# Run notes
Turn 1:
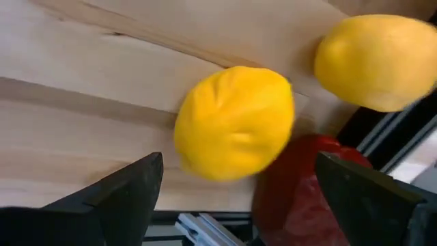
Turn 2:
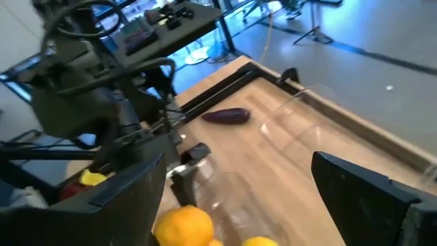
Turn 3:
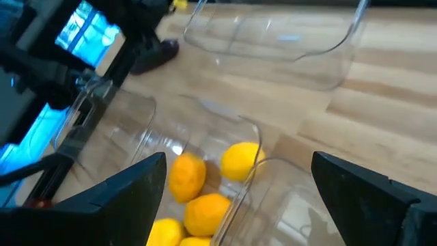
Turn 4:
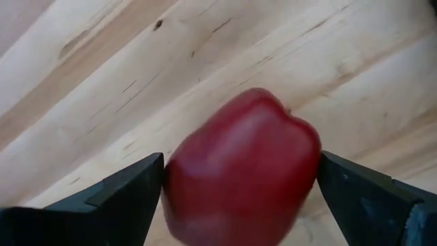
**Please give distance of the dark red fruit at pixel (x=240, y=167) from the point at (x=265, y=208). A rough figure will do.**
approximately 2 cm

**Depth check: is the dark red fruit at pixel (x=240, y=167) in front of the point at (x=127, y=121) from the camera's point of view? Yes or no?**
yes

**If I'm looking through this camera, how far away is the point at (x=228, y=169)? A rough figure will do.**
approximately 9 cm

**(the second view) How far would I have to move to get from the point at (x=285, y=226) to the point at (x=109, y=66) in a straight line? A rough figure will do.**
approximately 38 cm

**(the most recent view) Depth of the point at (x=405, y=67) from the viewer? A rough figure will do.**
approximately 12 cm

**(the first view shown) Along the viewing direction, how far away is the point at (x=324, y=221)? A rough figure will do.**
approximately 14 cm

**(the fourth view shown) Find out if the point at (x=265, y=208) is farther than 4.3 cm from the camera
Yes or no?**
yes

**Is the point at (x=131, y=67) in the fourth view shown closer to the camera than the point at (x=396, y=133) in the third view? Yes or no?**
yes

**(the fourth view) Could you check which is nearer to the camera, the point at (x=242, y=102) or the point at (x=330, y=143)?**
the point at (x=242, y=102)

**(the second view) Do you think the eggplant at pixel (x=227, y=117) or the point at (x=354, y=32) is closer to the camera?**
the eggplant at pixel (x=227, y=117)

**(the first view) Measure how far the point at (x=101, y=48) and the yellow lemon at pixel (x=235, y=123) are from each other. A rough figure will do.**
approximately 7 cm

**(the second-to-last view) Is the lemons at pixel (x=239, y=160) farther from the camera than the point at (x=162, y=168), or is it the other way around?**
the lemons at pixel (x=239, y=160)

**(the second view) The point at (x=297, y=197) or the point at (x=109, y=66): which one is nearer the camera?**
the point at (x=109, y=66)

